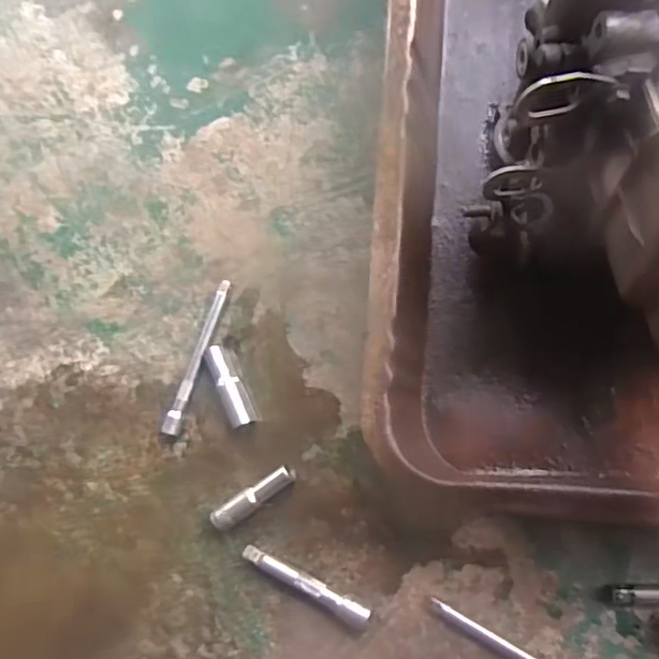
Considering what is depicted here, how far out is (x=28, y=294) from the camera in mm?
690

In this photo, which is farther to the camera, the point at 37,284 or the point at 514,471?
the point at 37,284

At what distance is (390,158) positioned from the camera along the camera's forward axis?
49.0cm

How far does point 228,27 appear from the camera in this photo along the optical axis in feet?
2.206

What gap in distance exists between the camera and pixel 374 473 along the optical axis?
547mm

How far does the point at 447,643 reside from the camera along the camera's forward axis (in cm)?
49.9

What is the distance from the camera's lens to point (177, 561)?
593mm

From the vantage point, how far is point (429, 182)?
55.4cm

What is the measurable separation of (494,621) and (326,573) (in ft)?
0.500

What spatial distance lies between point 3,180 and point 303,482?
44.7 cm

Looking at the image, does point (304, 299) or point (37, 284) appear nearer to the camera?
point (304, 299)

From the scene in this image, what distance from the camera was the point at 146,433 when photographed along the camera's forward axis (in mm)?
623

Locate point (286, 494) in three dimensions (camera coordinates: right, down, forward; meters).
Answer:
(-0.033, 0.152, 0.566)

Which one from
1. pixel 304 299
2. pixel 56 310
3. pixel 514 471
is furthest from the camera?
pixel 56 310

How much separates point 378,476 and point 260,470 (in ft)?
0.365

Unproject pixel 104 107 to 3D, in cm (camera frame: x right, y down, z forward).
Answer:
(-21.5, -21.9, 70.4)

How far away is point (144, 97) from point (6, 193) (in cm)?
17.4

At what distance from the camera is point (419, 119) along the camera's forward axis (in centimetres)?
51.9

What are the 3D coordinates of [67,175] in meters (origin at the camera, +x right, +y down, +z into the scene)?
(-0.251, -0.149, 0.701)

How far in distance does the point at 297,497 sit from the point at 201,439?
0.108 metres

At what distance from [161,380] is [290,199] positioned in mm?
212

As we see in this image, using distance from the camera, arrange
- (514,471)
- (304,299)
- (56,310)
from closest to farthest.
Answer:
(514,471), (304,299), (56,310)
